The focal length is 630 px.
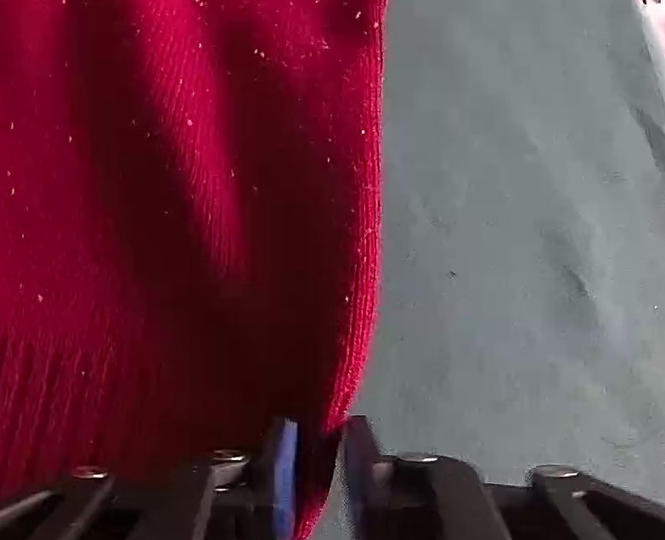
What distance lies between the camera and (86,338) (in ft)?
0.489

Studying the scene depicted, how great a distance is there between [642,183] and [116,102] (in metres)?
0.194

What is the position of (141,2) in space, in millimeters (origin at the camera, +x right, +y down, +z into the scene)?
(-66, -94, 200)

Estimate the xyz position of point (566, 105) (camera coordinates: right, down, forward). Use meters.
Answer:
(0.096, -0.067, 0.241)

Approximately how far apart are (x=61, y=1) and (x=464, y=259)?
0.553ft

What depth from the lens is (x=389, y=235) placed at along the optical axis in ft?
0.625

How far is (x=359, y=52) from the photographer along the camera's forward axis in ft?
0.738

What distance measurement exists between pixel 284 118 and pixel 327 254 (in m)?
0.049

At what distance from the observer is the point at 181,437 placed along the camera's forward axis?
0.139 meters

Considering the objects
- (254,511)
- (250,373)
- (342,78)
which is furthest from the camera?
(342,78)

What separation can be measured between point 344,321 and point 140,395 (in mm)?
53

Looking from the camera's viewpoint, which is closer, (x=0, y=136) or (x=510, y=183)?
(x=0, y=136)

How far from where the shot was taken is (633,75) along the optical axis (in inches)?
10.37

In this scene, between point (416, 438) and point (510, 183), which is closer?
point (416, 438)

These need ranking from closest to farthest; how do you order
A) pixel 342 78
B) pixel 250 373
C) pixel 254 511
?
pixel 254 511 < pixel 250 373 < pixel 342 78

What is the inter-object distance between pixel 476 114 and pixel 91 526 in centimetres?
19.8

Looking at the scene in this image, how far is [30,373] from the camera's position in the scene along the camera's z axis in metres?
0.142

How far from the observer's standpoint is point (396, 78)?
0.228 m

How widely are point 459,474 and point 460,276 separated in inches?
4.11

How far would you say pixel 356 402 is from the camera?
0.161 meters

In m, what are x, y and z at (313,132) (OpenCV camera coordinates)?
(-0.005, -0.041, 0.188)

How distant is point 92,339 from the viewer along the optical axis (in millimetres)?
149

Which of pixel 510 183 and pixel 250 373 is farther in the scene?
pixel 510 183
